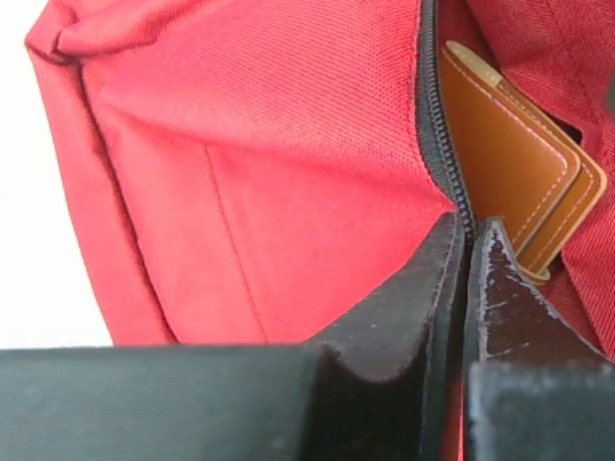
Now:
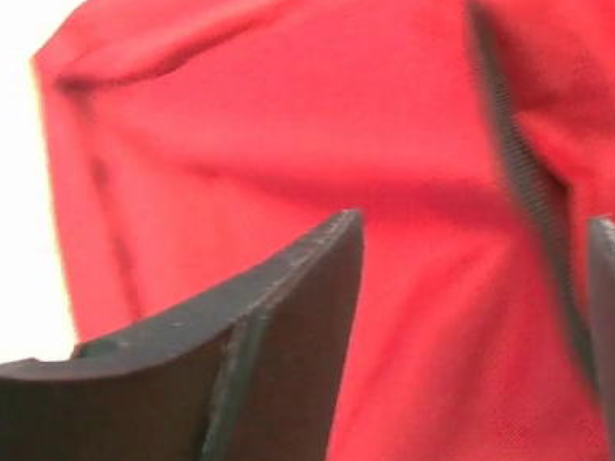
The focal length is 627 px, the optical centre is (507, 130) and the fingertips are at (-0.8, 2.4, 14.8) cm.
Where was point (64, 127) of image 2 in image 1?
[64, 101]
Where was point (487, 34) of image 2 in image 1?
out of view
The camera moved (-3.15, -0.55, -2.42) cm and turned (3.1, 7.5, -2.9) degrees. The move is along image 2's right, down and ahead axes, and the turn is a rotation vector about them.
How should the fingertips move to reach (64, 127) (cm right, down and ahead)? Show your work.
In image 1: (64, 101)
Lens distortion: small
With the camera's turn undone = (64, 101) rotated by (-3.1, -7.5, 2.9) degrees = (-70, 107)
Disparity in x = -70 - 64 = -134 px
Pixels from centre = -70 - 507 = -577 px
Depth = (focal length * move right - pixels from centre * move ahead) / disparity = (627 * (-3.15) - (-577) * (-2.42)) / (-134) = (-1975.05 - 1396.34) / (-134) = -3371.39 / (-134) = 25.2 cm
Right of the camera ≈ -18.1 cm
Down from the camera ≈ -0.1 cm
From the fingertips = (right, down, depth) - fingertips = (-18.1, -0.1, 25.2) - (-0.8, 2.4, 14.8) = (-17.3, -2.5, 10.4) cm
Between the fingers? no
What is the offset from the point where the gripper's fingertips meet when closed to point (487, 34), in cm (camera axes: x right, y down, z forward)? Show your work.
In image 1: out of view, so can't triangulate
Depth ≈ 21.4 cm
Right of the camera = (x - centre x) * depth / focal length = (487 - 507) * 21.4 / 627 = -0.7 cm
Down from the camera = (y - centre y) * depth / focal length = (34 - 130) * 21.4 / 627 = -3.3 cm
From the fingertips = (right, down, depth) - fingertips = (-0.7, -3.3, 21.4) - (-0.8, 2.4, 14.8) = (0.1, -5.7, 6.6) cm
Between the fingers? no
